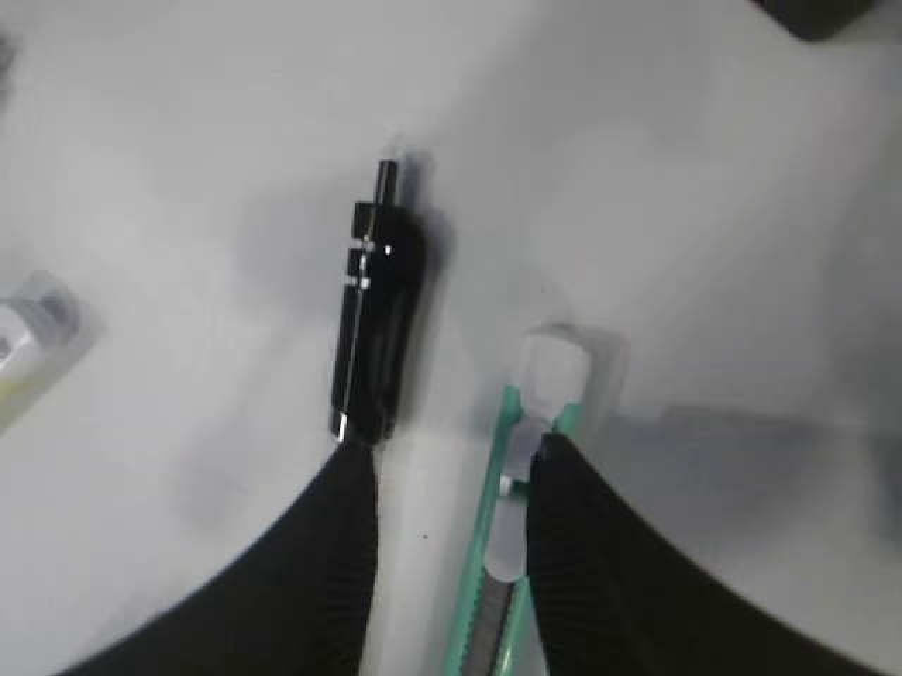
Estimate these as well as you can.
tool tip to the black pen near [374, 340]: 3 centimetres
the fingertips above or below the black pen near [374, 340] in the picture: below
